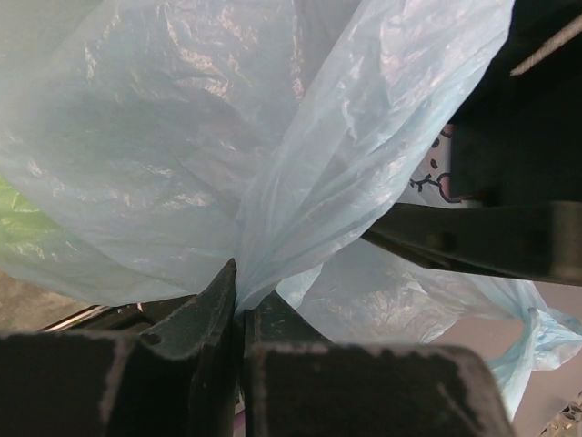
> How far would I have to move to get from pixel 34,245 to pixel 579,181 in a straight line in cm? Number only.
24.7
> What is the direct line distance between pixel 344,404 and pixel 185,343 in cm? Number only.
4.7
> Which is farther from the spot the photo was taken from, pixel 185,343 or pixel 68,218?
pixel 68,218
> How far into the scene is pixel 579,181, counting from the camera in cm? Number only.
11.8
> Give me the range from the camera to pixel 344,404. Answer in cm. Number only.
3.1
